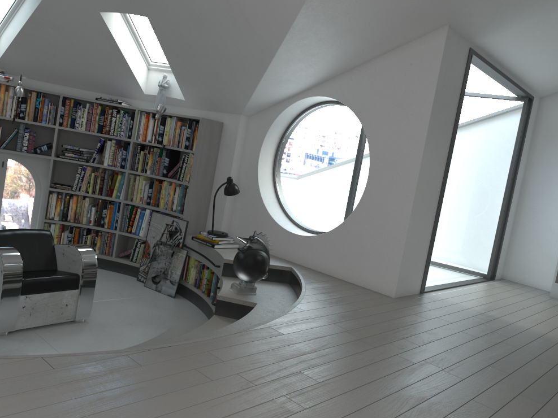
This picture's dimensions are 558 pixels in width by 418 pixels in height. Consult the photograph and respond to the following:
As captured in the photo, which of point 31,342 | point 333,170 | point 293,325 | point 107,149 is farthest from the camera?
point 333,170

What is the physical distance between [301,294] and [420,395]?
164 centimetres

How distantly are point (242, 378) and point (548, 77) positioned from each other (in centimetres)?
537

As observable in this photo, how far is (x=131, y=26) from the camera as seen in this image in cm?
569

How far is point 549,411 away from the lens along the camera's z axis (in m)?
2.64

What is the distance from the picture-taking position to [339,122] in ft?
116

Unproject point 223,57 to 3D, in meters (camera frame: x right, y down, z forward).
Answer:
(-0.55, -1.50, 4.93)

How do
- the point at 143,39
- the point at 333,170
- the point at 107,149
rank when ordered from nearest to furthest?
1. the point at 107,149
2. the point at 143,39
3. the point at 333,170

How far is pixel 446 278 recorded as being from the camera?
606 cm

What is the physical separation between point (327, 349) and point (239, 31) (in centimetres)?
289

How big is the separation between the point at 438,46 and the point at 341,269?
224 cm

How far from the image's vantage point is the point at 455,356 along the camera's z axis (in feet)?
10.6

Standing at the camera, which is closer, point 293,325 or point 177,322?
point 293,325

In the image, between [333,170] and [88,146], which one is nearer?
[88,146]

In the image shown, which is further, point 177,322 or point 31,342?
point 177,322

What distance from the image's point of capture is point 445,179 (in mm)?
4835

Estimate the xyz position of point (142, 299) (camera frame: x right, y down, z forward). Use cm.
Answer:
(-147, 97, 542)

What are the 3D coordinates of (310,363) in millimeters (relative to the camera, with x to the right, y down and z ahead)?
(166, 825, 2696)

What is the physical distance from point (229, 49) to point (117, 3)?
1.32 metres

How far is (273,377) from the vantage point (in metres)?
2.45

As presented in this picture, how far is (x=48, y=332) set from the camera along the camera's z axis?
4145 mm

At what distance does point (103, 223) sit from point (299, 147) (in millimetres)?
29837

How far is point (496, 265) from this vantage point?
6.52 metres
